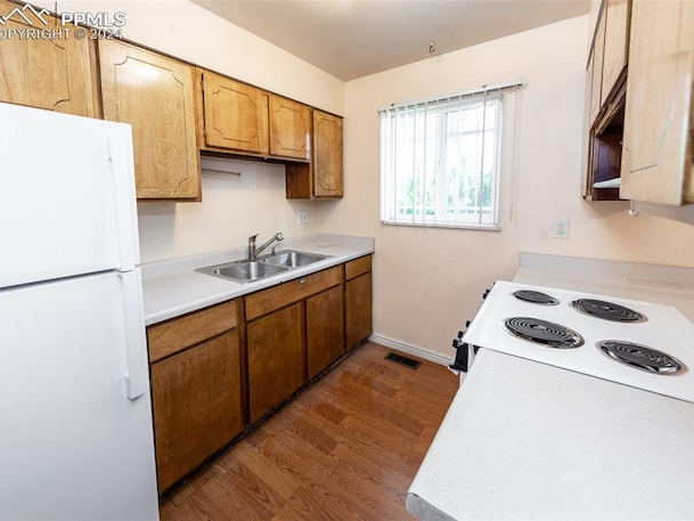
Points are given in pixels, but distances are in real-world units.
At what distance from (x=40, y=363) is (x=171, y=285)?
79 cm

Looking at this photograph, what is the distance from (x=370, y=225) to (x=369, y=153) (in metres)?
0.60

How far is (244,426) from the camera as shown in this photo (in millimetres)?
1804

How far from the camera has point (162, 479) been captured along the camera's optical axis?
1.41m

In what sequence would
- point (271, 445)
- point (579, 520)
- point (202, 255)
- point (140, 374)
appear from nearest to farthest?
point (579, 520), point (140, 374), point (271, 445), point (202, 255)

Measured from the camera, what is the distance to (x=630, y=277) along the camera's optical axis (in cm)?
185

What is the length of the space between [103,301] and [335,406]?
1.52m

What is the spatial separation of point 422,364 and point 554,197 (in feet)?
5.00

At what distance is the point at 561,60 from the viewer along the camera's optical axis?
6.36 ft

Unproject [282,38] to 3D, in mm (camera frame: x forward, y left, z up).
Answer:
(2130, 421, 1442)

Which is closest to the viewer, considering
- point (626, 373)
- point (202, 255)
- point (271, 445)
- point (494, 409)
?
point (494, 409)

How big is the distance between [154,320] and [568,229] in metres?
2.28

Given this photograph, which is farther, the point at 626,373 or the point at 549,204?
the point at 549,204

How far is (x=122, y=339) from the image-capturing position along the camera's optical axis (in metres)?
1.10

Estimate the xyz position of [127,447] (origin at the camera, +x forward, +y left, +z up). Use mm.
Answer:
(1165, 779, -663)

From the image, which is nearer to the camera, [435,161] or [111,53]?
[111,53]

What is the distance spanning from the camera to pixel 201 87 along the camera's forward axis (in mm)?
1727

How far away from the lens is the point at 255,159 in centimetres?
234

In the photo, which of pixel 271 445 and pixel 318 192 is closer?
pixel 271 445

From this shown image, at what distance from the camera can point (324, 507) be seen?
1436mm

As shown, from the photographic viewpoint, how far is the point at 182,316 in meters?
1.41

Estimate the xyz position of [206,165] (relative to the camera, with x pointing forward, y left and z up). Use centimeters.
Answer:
(211, 90, 61)

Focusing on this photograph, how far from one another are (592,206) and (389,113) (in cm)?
154
